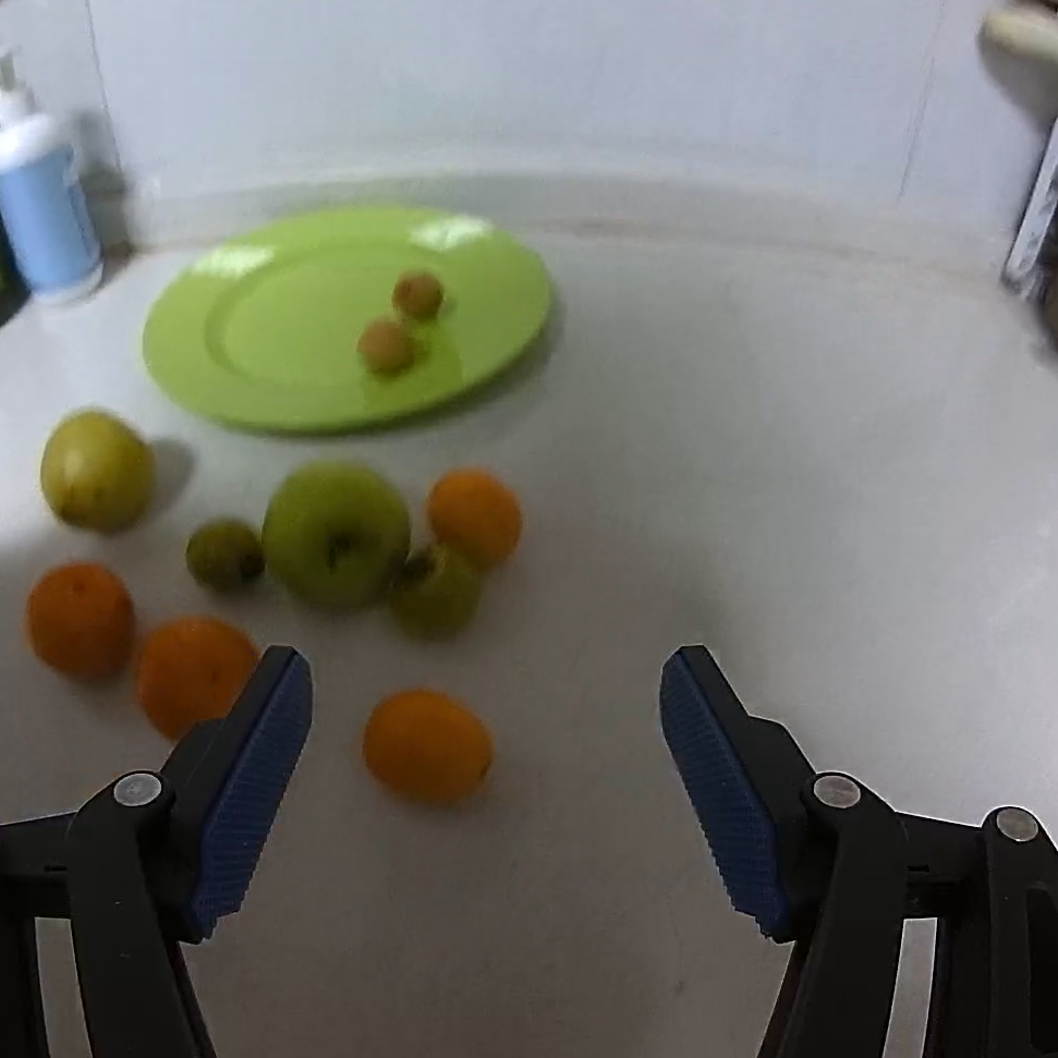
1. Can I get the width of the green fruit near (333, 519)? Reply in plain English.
Something like 0.046m.
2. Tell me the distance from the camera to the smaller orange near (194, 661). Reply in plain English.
Close to 0.173m.
